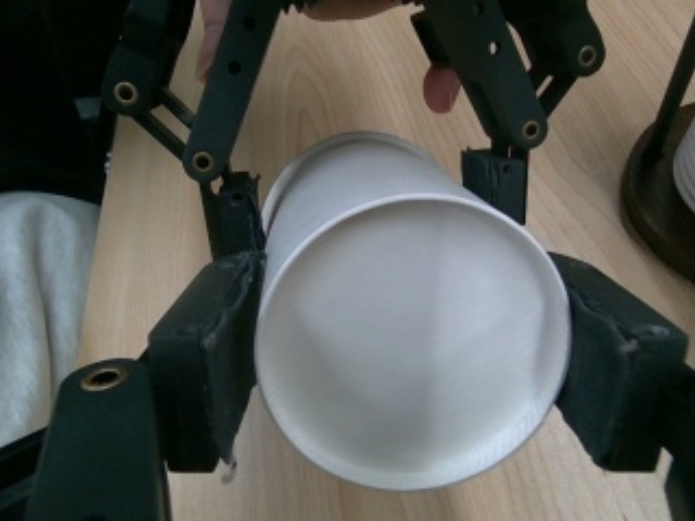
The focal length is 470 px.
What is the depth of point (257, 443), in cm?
18.4
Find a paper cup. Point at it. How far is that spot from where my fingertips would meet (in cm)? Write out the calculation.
Where the fingertips would meet: pixel (392, 287), depth ≈ 11.2 cm
Paper cup: pixel (411, 350), depth ≈ 8.1 cm
Ahead = object depth - fingertip depth = 8.1 - 11.2 = -3.1 cm
Right of the fingertips ≈ 0.1 cm
Down from the fingertips ≈ 0.9 cm
Total distance = sqrt(ahead^2 + right^2 + down^2) = sqrt((-3.1)^2 + 0.1^2 + 0.9^2) = 3.2 cm
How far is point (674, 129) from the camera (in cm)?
21.0
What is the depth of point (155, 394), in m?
0.067
